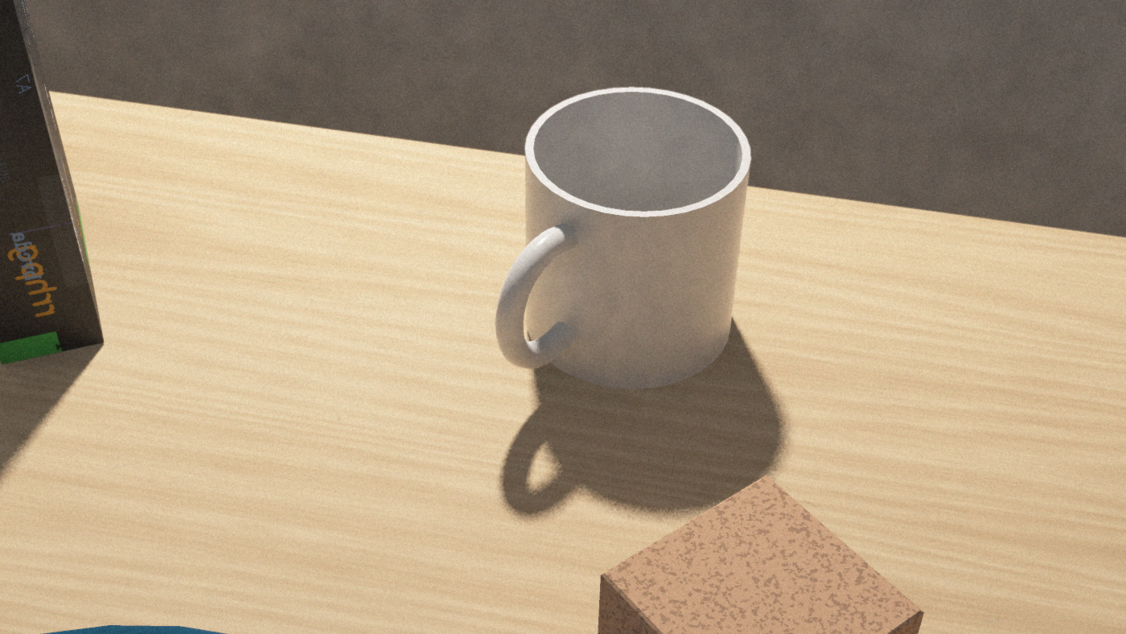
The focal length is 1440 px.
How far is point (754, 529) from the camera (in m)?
0.401
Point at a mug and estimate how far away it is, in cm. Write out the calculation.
Position in the image: (622, 264)
Endpoints: (601, 384), (654, 88)
Size in the image = sqrt((654 - 601)^2 + (384 - 88)^2) = 301 px
True size: about 11.6 cm
Distance from the camera = focal length * true size / size in the image = 1440 * 11.6 / 301 = 55.5 cm
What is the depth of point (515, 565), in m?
0.485
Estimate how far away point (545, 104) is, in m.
0.981
